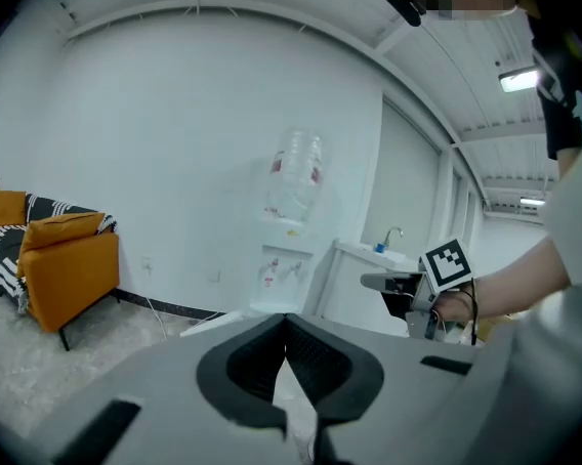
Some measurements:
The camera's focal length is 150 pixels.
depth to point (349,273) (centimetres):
101.3
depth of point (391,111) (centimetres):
142.5
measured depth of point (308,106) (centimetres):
99.4
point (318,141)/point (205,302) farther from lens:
point (205,302)
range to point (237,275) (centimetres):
100.3
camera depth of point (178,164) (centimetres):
80.4
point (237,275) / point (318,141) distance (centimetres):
94.5
